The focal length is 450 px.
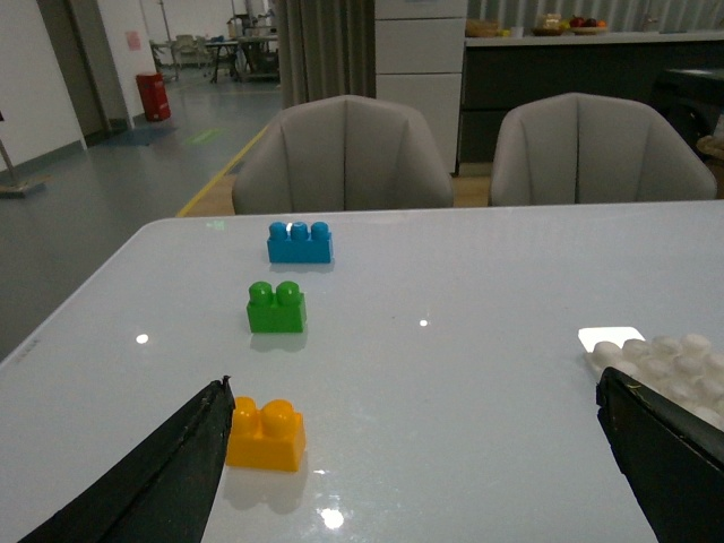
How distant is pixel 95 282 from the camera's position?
26.80 inches

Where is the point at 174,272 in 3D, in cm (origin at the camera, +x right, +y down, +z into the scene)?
(-29.0, -0.9, 69.8)

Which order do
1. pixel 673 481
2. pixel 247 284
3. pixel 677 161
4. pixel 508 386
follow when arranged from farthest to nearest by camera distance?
1. pixel 677 161
2. pixel 247 284
3. pixel 508 386
4. pixel 673 481

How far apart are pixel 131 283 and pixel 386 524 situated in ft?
1.728

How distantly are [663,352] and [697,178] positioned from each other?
679mm

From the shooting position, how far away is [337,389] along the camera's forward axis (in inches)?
18.37

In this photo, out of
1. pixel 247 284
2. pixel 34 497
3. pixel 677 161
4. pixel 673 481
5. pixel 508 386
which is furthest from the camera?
pixel 677 161

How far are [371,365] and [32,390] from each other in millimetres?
367

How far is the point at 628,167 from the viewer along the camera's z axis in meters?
1.002

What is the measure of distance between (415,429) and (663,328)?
0.341 metres

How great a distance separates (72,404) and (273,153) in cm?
66.2

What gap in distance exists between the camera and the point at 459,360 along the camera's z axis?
1.648 feet

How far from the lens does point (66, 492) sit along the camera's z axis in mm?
375

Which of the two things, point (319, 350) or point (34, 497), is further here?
point (319, 350)

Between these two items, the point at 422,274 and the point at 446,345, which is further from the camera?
the point at 422,274

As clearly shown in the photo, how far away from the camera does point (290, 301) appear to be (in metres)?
0.525

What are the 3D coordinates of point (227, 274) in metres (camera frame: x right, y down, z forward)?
(-0.203, -0.006, 0.683)

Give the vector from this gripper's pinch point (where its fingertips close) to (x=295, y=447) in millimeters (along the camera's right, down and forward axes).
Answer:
(-64, 119, 272)

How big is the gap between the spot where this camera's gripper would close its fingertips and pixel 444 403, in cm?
36.8

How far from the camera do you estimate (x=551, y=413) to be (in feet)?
1.409

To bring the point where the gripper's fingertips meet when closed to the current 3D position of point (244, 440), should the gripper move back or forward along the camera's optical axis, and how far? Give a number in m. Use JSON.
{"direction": "forward", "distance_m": 0.266}

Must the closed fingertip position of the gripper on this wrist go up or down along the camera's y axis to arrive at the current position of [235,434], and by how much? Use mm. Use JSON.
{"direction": "down", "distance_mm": 107}

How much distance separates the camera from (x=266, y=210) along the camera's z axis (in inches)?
38.58

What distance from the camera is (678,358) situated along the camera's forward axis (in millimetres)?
450

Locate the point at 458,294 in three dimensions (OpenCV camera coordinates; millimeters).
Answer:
(132, 23, 619)

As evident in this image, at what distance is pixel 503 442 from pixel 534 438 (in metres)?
0.029

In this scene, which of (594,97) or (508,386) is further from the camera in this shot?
(594,97)
